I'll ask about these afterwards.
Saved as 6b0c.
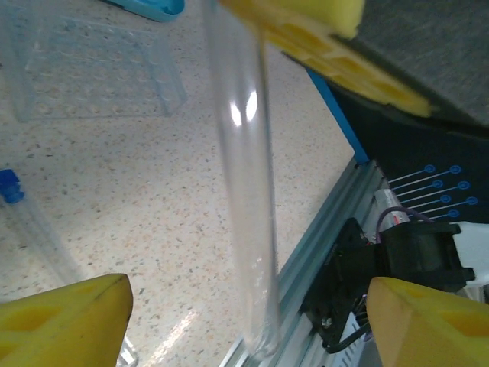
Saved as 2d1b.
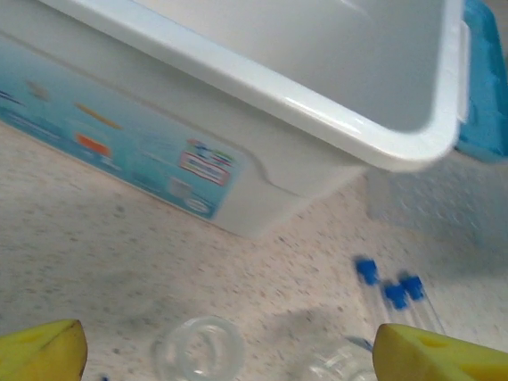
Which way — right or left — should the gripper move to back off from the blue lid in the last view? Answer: left
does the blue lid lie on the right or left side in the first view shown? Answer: left
